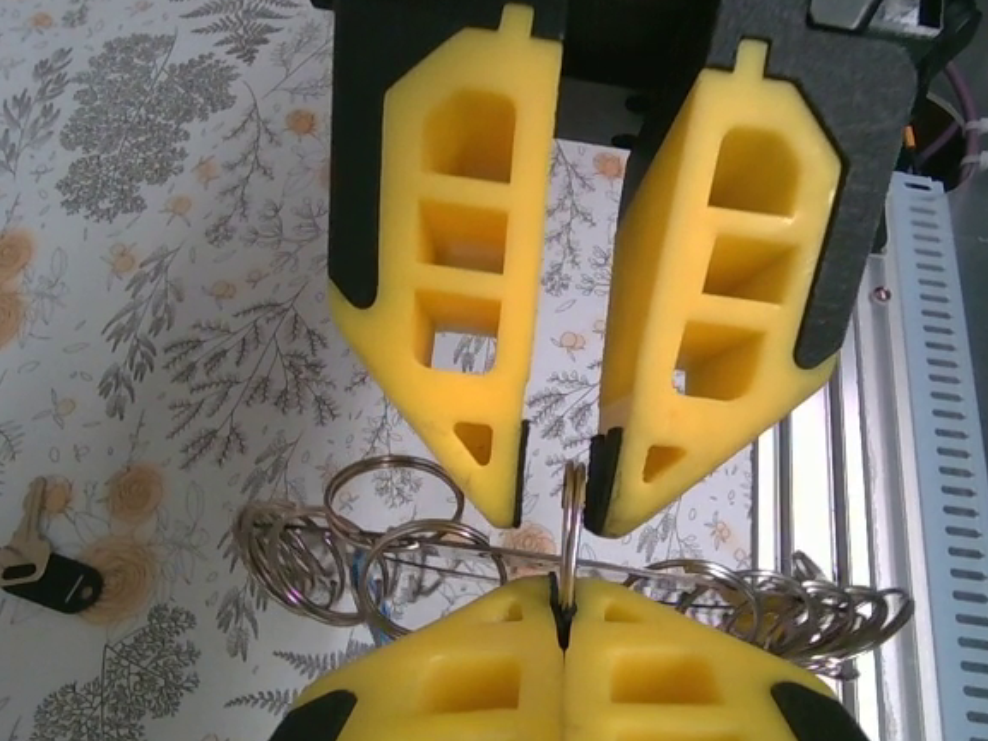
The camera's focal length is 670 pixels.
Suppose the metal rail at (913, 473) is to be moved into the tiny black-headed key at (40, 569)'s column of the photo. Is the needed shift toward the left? yes
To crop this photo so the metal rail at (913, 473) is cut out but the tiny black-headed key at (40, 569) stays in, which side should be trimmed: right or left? right
